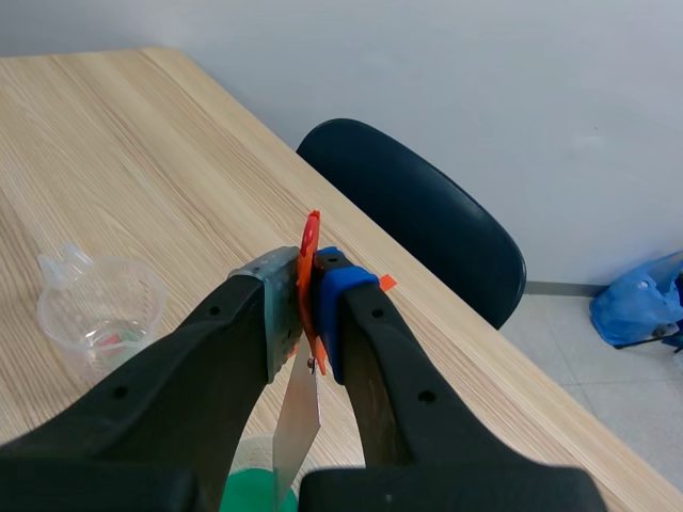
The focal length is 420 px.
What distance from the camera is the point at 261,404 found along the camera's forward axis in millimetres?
407

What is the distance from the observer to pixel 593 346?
1652 mm

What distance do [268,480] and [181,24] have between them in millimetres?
806

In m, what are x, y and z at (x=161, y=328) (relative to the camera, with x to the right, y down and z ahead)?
(-0.192, 0.077, 0.429)

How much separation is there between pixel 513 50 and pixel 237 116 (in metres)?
0.637

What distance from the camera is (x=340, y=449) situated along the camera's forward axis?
0.401 meters

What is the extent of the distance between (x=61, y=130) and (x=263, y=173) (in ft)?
0.926

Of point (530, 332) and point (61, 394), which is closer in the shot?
point (61, 394)

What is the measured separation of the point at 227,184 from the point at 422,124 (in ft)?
1.971

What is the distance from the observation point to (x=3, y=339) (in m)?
0.378

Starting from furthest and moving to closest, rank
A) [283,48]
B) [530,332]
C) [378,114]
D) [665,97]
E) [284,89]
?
1. [530,332]
2. [665,97]
3. [378,114]
4. [284,89]
5. [283,48]

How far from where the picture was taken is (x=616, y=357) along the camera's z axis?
1.646 metres

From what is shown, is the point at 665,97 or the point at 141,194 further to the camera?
the point at 665,97

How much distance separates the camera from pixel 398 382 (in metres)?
0.069

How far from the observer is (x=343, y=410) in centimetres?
42.8

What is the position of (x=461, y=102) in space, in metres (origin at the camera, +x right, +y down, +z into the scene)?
(0.275, -0.364, 1.004)

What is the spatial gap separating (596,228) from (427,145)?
78.5 cm

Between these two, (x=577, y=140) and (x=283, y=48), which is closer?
(x=283, y=48)

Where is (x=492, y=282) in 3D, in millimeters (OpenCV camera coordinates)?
(203, 40, 587)

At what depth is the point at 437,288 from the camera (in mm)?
585

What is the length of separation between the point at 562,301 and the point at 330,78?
1.415 meters

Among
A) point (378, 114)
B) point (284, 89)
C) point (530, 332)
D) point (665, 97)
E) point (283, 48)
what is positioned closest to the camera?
point (283, 48)

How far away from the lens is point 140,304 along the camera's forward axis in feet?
1.436
